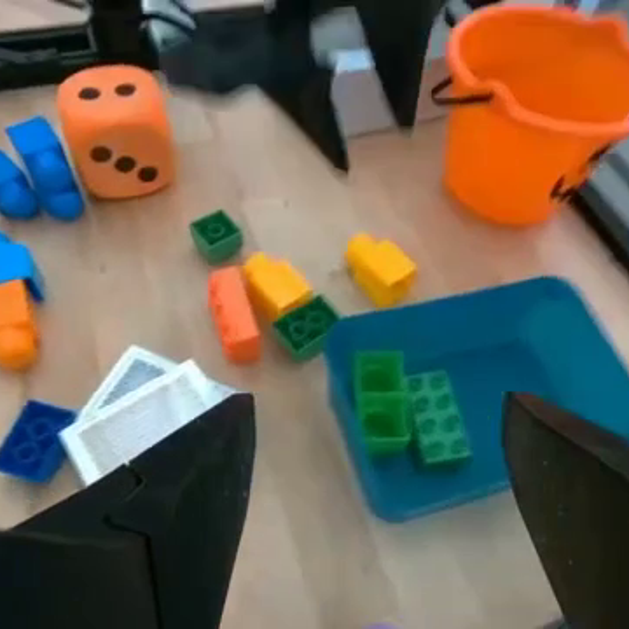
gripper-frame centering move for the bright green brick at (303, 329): Left by 1.0 in, down by 3.8 in.
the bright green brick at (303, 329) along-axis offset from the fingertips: 11.3 in.
